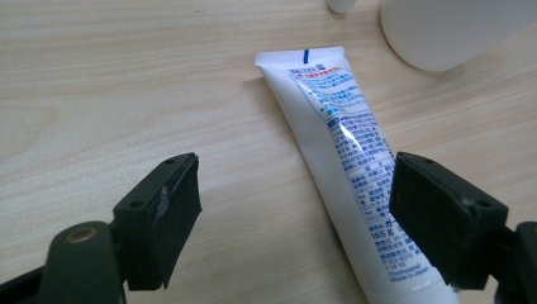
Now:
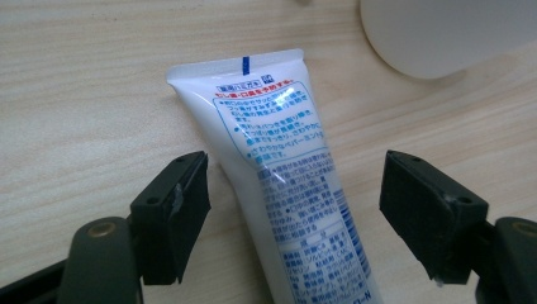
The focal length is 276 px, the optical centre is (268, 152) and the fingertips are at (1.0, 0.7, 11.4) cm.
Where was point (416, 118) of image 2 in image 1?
[430, 101]
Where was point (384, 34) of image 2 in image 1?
[402, 36]
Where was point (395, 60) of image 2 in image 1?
[410, 55]
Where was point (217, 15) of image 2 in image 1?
[277, 25]
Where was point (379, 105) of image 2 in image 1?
[401, 91]
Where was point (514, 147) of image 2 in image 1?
[510, 126]
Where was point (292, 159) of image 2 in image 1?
[351, 114]
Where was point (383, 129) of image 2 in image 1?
[405, 109]
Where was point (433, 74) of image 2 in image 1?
[440, 66]
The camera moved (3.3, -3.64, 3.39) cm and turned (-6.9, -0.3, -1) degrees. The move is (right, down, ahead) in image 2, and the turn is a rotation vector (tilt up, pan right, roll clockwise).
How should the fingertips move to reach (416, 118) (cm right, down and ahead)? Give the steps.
In image 1: (430, 101)
Lens distortion: small
Without the rotation = (430, 101) rotated by (6.9, 0.3, 1) degrees = (438, 68)
Shift in y = 68 − 118 = -50 px
Pixels from centre = 68 − 152 = -84 px
Depth = (focal length × move down − pixels from centre × move ahead) ÷ shift = (276 × (-3.64) − (-84) × 3.39) ÷ (-50) = (-1004.64 − (-284.76)) ÷ (-50) = -719.88 ÷ (-50) = 14.4 cm
Right of the camera = (x − centre x) × depth ÷ focal length = (416 − 268) × 14.4 ÷ 276 = 7.7 cm
Down from the camera = (y − centre y) × depth ÷ focal length = (118 − 152) × 14.4 ÷ 276 = -1.8 cm
Offset = (right, down, depth) − fingertips = (7.7, -1.8, 14.4) − (1.0, 0.7, 11.4) = (6.7, -2.5, 3.0) cm
Between the fingers? no
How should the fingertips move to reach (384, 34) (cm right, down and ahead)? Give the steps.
In image 1: (402, 36)
Lens distortion: small
Without the rotation = (402, 36) rotated by (6.9, 0.3, 1) degrees = (414, -3)
Shift in y = -3 − 34 = -37 px
Pixels from centre = -3 − 152 = -155 px
Depth = (focal length × move down − pixels from centre × move ahead) ÷ shift = (276 × (-3.64) − (-155) × 3.39) ÷ (-37) = (-1004.64 − (-525.45)) ÷ (-37) = -479.19 ÷ (-37) = 13.0 cm
Right of the camera = (x − centre x) × depth ÷ focal length = (384 − 268) × 13.0 ÷ 276 = 5.5 cm
Down from the camera = (y − centre y) × depth ÷ focal length = (34 − 152) × 13.0 ÷ 276 = -5.6 cm
Offset = (right, down, depth) − fingertips = (5.5, -5.6, 13.0) − (1.0, 0.7, 11.4) = (4.5, -6.3, 1.6) cm
Between the fingers? no
